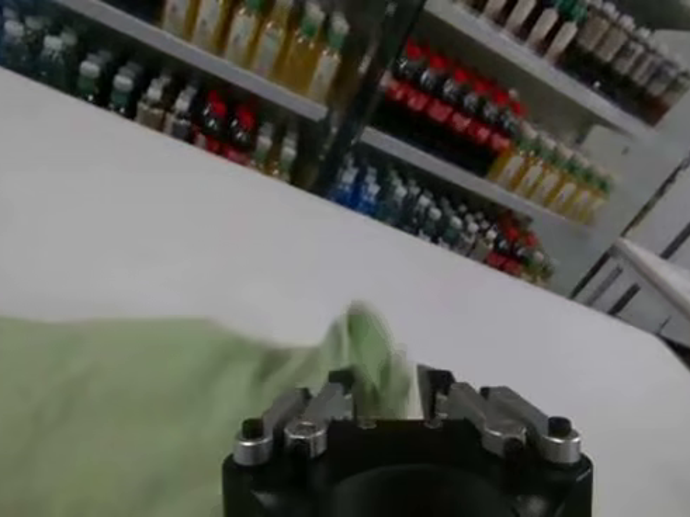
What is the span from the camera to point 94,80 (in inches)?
44.52

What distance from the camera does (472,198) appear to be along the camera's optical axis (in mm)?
1653

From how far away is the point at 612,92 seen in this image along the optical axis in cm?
134.1

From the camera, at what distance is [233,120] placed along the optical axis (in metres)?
1.24

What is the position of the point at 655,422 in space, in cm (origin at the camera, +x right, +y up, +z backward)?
(36.5, -19.2, -52.3)

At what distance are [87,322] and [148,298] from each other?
0.152 ft

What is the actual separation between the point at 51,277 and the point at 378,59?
0.95m

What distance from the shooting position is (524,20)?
47.51 inches

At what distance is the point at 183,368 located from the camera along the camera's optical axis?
0.28 m

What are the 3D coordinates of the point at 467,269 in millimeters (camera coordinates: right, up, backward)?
(164, -14, -614)

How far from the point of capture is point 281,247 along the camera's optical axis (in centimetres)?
44.6

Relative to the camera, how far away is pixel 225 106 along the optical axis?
125.2 centimetres

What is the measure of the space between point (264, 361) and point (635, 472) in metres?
0.38

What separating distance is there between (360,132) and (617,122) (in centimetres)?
80.2

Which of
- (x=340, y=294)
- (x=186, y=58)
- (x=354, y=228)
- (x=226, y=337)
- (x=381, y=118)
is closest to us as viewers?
(x=226, y=337)

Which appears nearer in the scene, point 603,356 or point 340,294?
point 340,294

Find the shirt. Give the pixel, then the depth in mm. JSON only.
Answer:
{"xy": [97, 409], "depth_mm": 237}

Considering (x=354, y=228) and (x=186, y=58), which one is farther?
(x=186, y=58)
